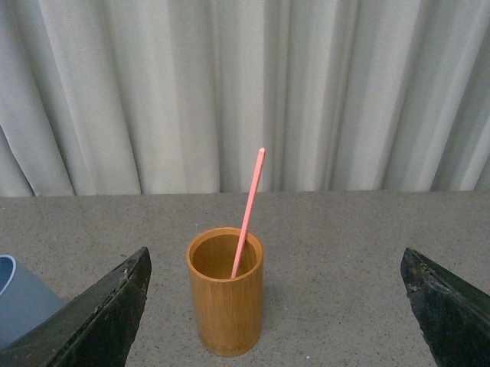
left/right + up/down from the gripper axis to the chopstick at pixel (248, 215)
Left: 0.005 metres, down: 0.124 metres.
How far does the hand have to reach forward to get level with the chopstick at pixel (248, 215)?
Approx. 0.198 metres.
